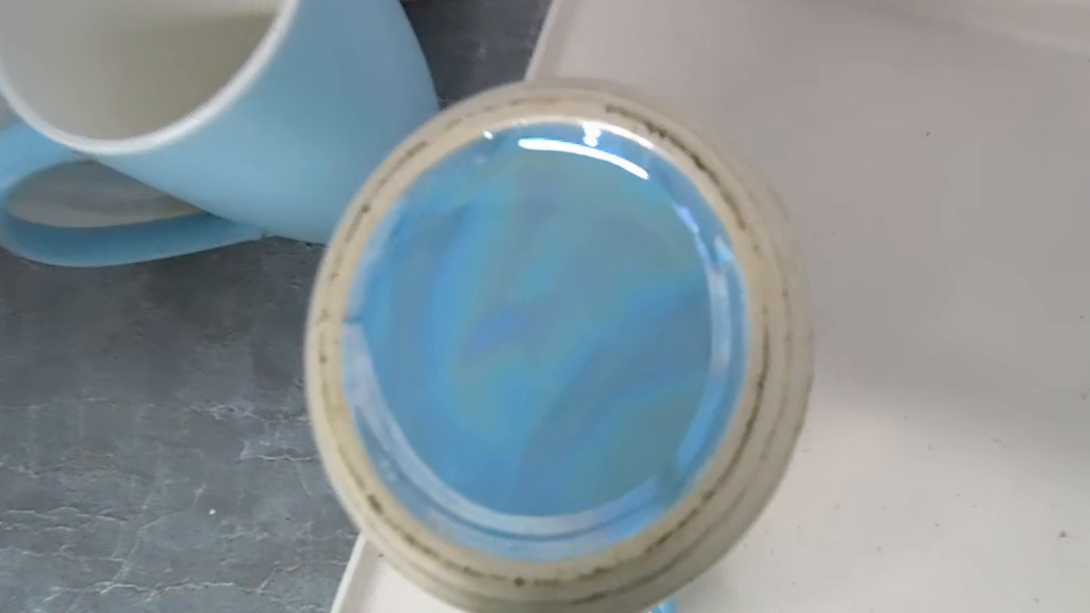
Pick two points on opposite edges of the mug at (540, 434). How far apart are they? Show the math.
Actual size ≈ 7.5 cm
Opposite edges: (305, 353), (760, 510)
Size in the image = sqrt((760 - 305)^2 + (510 - 353)^2) = 481 px
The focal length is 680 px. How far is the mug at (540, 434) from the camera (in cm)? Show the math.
Depth = focal length * actual size / size in the image = 680 * 7.5 / 481 = 10.6 cm
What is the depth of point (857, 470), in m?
0.200
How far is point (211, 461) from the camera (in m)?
0.245
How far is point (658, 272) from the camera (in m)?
0.104
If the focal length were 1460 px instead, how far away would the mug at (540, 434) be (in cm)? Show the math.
Depth = focal length * actual size / size in the image = 1460 * 7.5 / 481 = 22.8 cm
